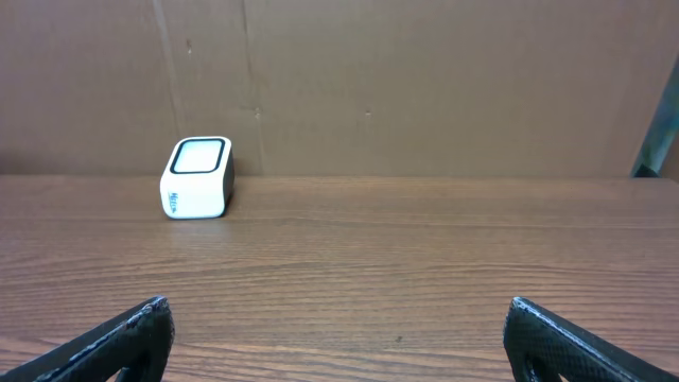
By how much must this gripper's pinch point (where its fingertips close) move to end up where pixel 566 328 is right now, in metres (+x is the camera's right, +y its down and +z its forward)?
(0.049, -0.005, -0.022)

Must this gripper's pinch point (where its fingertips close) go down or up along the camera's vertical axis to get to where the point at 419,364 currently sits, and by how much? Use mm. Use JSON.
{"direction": "down", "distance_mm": 113}

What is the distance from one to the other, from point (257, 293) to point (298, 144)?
0.33 meters

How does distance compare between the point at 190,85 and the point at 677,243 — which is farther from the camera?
the point at 190,85

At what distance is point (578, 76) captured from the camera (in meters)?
0.56

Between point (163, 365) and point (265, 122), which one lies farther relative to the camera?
point (265, 122)

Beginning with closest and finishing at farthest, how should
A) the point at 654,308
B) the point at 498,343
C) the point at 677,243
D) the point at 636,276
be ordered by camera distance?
the point at 498,343
the point at 654,308
the point at 636,276
the point at 677,243

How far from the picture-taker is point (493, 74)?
1.845 ft

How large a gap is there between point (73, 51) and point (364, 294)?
626 millimetres

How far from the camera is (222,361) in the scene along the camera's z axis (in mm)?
293

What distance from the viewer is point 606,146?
60.5cm

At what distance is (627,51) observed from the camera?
53.5 cm

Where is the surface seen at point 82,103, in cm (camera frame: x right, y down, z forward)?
(-46.2, -15.7, 61.9)

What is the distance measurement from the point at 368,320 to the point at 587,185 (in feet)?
1.67

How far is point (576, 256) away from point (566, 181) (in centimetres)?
24.8

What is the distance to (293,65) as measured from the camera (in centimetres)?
57.1

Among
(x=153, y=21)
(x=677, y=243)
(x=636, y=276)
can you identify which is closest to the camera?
(x=636, y=276)

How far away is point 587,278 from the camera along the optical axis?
0.39 meters

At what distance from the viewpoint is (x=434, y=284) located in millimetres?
378

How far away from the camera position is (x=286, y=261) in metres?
0.42

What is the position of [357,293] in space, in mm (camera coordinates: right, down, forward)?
(22, 110, 366)

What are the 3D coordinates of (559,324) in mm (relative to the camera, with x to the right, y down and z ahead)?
(49, 29, 74)

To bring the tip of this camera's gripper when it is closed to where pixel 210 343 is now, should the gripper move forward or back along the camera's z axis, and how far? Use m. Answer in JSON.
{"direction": "forward", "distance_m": 0.215}

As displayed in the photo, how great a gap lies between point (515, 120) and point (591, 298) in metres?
0.34

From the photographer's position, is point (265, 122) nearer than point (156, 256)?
No

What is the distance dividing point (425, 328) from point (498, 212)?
27.2 centimetres

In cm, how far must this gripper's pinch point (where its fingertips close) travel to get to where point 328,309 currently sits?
26.6
